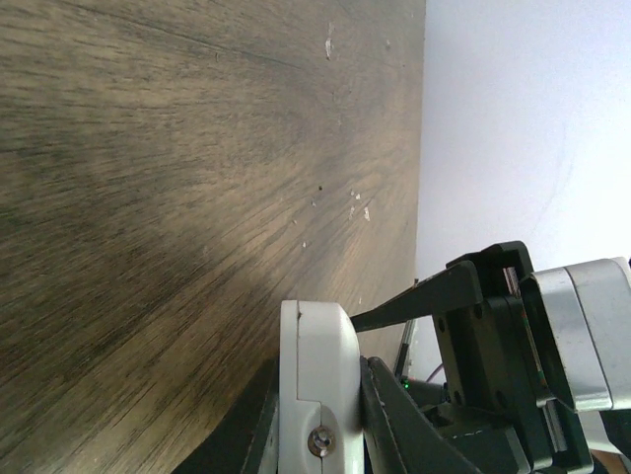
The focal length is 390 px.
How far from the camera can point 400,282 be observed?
1.868ft

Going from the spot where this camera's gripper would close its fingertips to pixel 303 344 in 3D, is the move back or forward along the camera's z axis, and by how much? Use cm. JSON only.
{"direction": "back", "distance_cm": 2.2}

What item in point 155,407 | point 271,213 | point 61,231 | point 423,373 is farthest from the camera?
point 423,373

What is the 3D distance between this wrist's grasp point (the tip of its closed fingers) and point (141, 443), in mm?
49

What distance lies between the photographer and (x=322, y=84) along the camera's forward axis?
201 mm

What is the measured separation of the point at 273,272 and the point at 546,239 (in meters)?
0.708

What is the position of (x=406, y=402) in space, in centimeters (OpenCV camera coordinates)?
(1.5, 2.9, 6.8)

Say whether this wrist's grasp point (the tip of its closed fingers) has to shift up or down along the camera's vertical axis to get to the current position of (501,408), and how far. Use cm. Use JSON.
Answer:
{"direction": "down", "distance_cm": 4.0}

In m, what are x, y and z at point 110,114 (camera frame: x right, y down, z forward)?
(-0.044, -0.027, 0.082)

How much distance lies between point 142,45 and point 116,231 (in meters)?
0.043

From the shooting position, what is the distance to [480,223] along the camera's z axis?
742 millimetres

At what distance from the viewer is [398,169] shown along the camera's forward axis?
18.40 inches

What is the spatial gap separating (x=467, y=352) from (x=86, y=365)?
0.179 m

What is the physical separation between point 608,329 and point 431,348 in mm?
810

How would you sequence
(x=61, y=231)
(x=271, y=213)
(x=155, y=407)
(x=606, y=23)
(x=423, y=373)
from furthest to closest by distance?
(x=423, y=373) > (x=606, y=23) > (x=271, y=213) > (x=155, y=407) > (x=61, y=231)

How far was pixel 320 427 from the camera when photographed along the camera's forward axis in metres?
0.069

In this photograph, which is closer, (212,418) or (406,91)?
(212,418)

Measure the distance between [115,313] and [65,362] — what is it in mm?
14

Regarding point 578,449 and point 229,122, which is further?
point 578,449

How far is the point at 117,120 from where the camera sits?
0.273 feet

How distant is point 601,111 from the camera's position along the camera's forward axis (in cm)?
61.8

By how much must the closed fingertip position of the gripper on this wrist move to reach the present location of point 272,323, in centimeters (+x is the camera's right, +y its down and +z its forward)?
(-2.1, 0.1, 7.0)

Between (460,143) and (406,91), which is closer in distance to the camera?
(406,91)

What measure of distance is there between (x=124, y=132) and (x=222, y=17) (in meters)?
0.055

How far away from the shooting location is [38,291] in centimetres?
7.0

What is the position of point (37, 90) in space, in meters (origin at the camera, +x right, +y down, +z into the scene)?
(-0.049, -0.026, 0.067)

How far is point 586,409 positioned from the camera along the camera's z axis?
0.112 m
